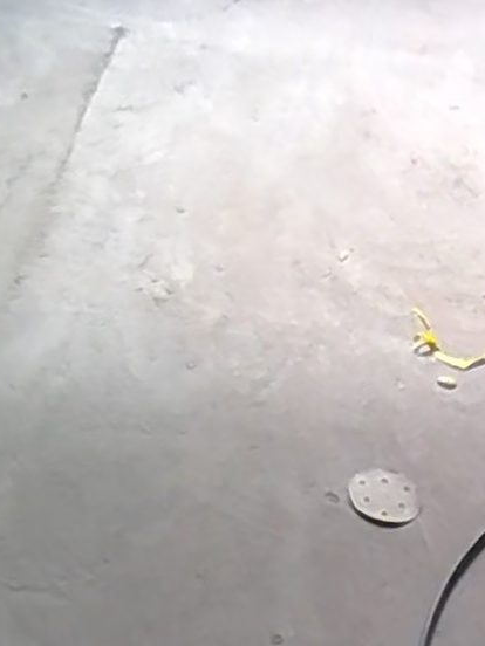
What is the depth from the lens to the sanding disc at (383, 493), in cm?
134.2
